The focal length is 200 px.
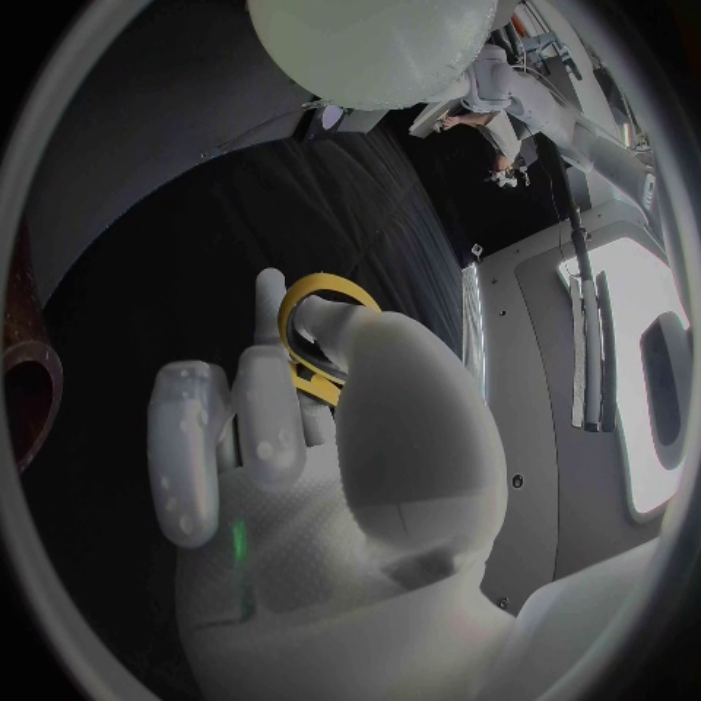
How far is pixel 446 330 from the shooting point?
147.6 centimetres

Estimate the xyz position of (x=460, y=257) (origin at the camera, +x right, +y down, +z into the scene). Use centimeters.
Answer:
(162.0, -102.3, 235.3)

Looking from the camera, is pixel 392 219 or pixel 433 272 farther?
pixel 433 272

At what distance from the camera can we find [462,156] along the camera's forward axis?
1.630 meters

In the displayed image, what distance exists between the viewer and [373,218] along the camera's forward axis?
0.982m

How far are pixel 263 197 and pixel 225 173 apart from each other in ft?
0.469

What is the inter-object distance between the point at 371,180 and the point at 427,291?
71.8cm

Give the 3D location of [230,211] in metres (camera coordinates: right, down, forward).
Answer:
(-0.328, -0.318, 0.455)

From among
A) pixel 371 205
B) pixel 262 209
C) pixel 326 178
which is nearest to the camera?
pixel 262 209

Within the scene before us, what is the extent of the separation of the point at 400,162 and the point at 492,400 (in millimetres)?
1949

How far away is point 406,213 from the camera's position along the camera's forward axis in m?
1.350

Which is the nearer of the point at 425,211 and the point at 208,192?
the point at 208,192

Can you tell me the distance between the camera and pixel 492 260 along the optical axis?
2067 mm

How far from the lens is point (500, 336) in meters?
1.506

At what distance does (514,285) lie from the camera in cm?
163.5

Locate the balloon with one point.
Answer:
(373, 44)

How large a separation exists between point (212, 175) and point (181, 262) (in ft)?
0.825

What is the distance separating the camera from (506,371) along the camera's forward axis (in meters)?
1.315
